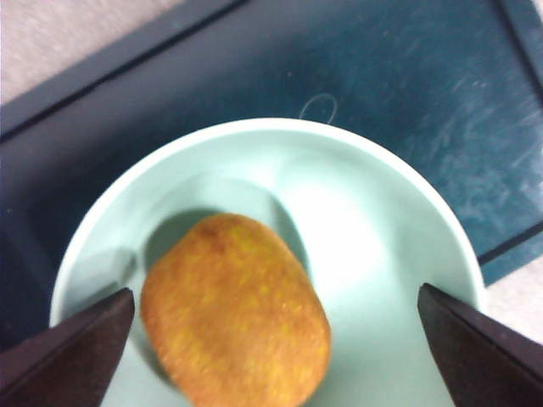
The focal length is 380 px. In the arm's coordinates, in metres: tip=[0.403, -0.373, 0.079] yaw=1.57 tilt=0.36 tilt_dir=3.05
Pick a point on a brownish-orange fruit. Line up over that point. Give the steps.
Brownish-orange fruit: pixel (238, 328)
Where the gripper would land: (280, 296)
Error right in the image ≈ -0.013 m
Error up in the image ≈ -0.008 m
Image right, in the arm's axes = (cos(yaw), sin(yaw)) = (cos(1.57), sin(1.57)) = (0.001, 1.000)
Image up, in the arm's axes = (-sin(yaw), cos(yaw)) = (-1.000, 0.001)
Move = error right × image right + error up × image up = -0.013 × (0.001, 1.000) + (-0.008) × (-1.000, 0.001) = (0.008, -0.013) m
Target = tip + move = (0.403, -0.373) + (0.008, -0.013) = (0.411, -0.386) m
Length of the move = √(0.008² + (-0.013)²) = 0.015 m
Lined up to begin with (within 0.02 m)? 0.015 < 0.02, so yes
